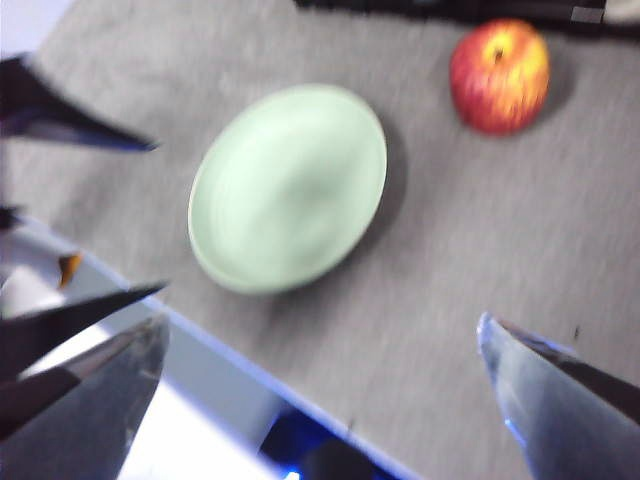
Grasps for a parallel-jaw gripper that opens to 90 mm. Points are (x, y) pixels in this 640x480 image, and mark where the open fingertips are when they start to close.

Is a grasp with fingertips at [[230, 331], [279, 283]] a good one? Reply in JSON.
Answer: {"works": false, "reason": "slips"}

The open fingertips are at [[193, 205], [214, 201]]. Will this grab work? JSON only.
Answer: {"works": true}

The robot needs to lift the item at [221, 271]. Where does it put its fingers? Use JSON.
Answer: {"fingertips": [[221, 130], [248, 149]]}

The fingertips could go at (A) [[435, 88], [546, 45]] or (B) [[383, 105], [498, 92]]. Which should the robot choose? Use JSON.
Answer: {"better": "A", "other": "finger_hits_object"}

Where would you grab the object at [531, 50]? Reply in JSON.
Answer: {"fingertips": [[437, 97], [563, 70]]}

